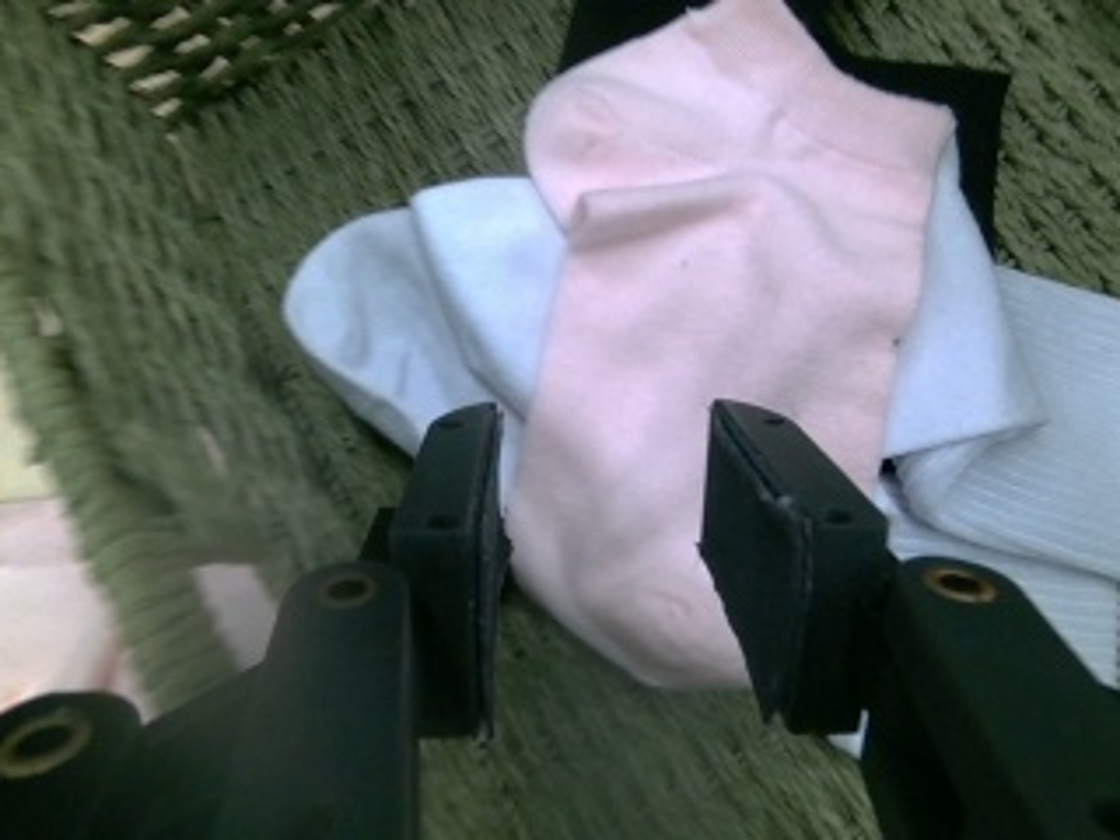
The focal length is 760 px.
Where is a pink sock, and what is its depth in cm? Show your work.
Pixel: (733, 169)
Edges: (555, 310), (892, 377)
Apparent size = sqrt((892 - 555)^2 + (377 - 310)^2) = 344 px
Physical size: about 7.7 cm
Depth = focal length * physical size / apparent size = 760 * 7.7 / 344 = 17.0 cm
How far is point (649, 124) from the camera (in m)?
0.176
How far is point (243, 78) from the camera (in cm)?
22.7
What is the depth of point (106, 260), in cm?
14.0
